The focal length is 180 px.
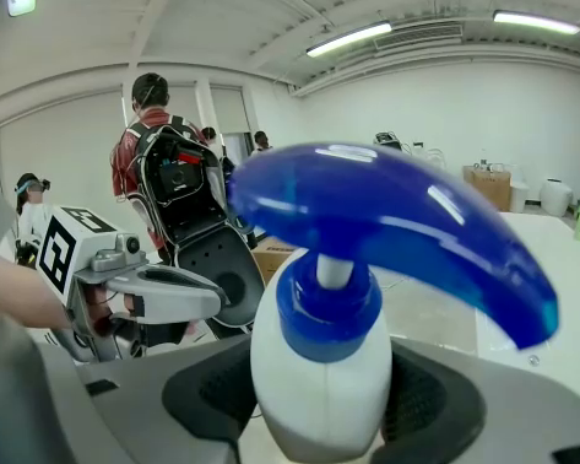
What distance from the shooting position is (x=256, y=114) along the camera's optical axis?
3059 millimetres

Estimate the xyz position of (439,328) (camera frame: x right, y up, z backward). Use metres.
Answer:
(0.894, -0.585, -0.810)

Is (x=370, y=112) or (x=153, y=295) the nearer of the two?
(x=153, y=295)

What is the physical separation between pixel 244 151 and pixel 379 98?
2.764 meters

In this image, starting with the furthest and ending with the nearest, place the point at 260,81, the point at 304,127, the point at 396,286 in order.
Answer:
the point at 304,127 → the point at 260,81 → the point at 396,286

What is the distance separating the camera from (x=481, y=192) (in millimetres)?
1814

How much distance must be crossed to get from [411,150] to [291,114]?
2.544 metres

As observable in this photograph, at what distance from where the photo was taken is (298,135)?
3830 millimetres

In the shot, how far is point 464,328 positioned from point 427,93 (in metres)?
3.809

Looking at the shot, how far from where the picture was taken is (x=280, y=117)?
3.443 metres

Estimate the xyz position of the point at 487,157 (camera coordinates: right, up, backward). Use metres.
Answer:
(3.412, 1.454, -2.086)

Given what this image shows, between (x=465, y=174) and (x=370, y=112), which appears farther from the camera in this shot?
(x=370, y=112)

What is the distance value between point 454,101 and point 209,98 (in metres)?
4.007

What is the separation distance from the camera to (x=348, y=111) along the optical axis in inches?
134.89

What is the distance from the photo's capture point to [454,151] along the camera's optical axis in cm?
246.2

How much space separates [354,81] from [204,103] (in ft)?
9.355

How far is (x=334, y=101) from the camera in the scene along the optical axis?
3.505 metres

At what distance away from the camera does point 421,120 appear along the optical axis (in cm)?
265.2

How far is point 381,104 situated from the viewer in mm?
2983

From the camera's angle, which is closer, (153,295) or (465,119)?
(153,295)

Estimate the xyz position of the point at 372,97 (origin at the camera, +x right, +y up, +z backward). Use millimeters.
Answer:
(1502, 2709, -3033)

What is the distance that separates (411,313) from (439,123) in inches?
136.98

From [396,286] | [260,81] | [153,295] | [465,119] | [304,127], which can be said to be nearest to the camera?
[153,295]
